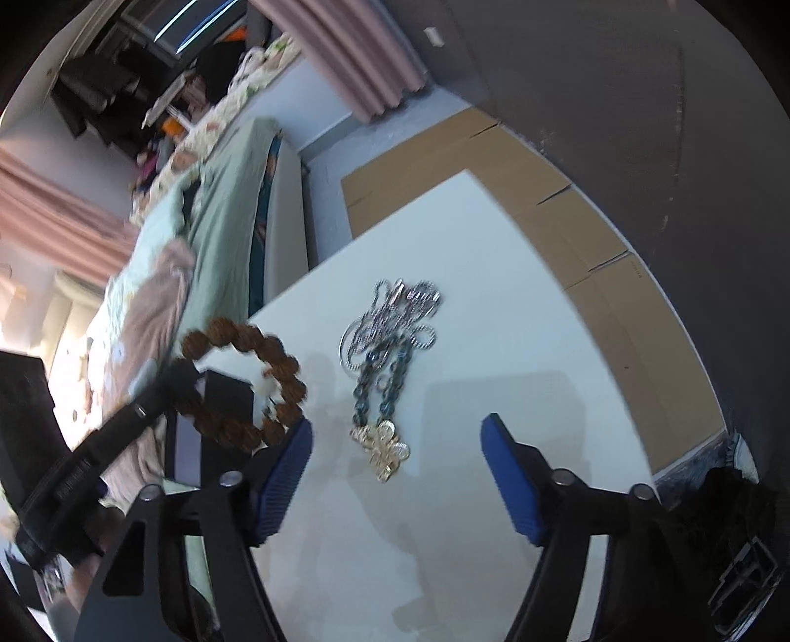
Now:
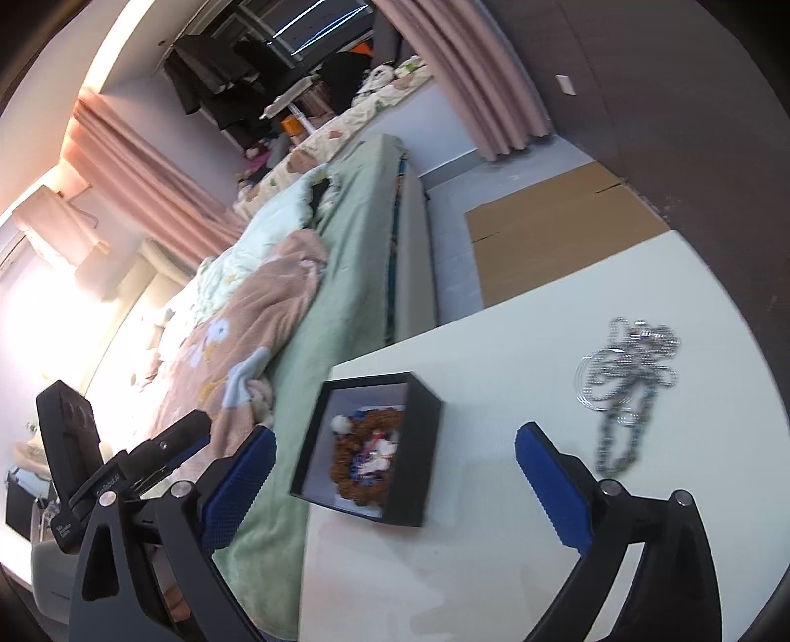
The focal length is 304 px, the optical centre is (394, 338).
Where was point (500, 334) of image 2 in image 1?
[289, 315]
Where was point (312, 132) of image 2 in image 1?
[191, 129]
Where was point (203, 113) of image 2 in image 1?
[91, 132]
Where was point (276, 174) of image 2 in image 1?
[163, 177]
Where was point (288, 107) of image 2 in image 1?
[166, 110]
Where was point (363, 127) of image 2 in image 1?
[238, 114]
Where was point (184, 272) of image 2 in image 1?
[97, 295]
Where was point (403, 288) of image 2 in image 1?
[269, 271]
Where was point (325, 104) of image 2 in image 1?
[203, 96]
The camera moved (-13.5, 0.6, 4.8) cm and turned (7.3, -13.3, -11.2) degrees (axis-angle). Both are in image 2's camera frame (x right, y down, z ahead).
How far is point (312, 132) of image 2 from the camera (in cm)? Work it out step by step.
Same point in image 1: (191, 129)
Lens distortion: too large to triangulate
Estimated depth ≈ 143.7 cm
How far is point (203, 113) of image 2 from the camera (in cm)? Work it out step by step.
Same point in image 1: (91, 132)
Lens distortion: too large to triangulate
Estimated depth ≈ 169.9 cm
